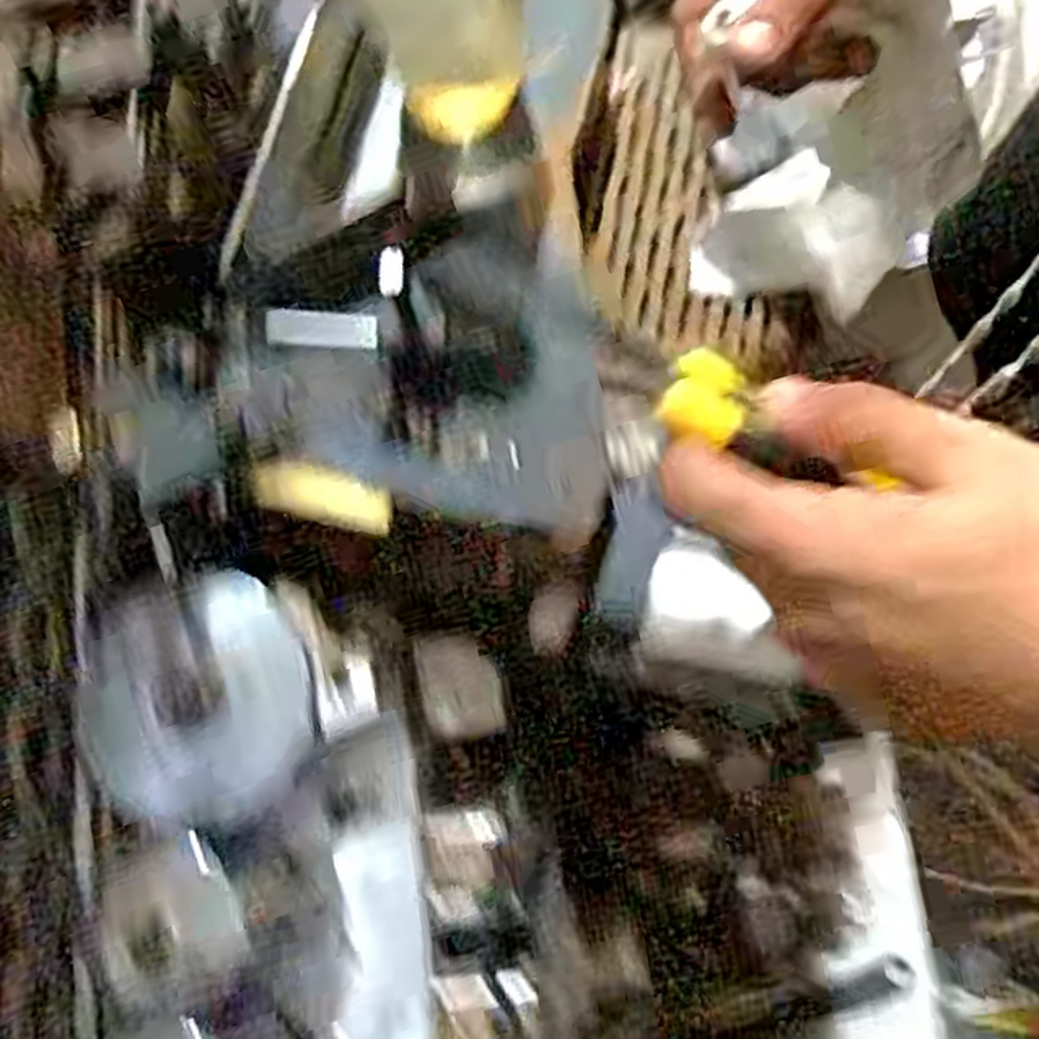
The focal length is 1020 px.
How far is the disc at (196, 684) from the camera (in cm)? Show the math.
Endpoints: (200, 572), (199, 828)
Physical size ≈ 10.4 cm
Size in the image = √((200 - 199)² + (828 - 572)²) = 256 px
Distance from the camera = focal length × physical size / size in the image = 1020 × 10.4 / 256 = 41.4 cm
